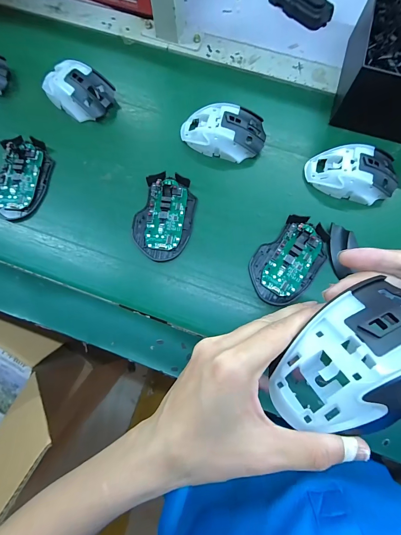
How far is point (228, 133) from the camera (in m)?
0.36
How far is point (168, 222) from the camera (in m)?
0.35
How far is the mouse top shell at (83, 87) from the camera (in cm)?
39.9
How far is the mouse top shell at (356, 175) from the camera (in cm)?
36.5
